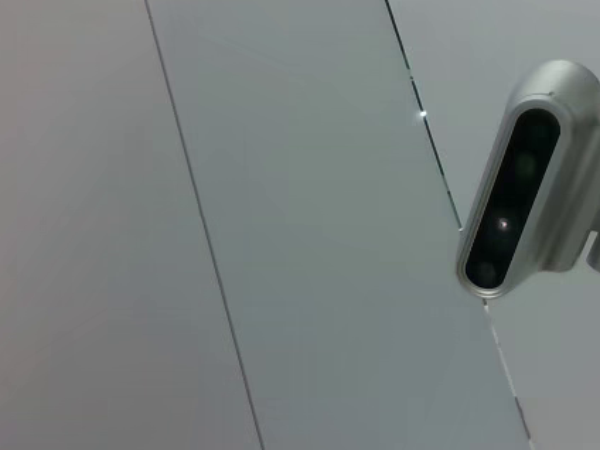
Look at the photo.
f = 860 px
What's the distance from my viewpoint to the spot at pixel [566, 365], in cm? 87.5 centimeters.
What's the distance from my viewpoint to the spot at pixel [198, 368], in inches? 23.3 inches.
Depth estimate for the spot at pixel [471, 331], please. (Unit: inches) 34.0 inches.
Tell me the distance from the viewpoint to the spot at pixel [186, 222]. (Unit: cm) 61.7 centimeters.
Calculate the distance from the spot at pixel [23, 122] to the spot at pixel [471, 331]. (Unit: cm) 50.5 centimeters.
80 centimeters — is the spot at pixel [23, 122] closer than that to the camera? Yep.
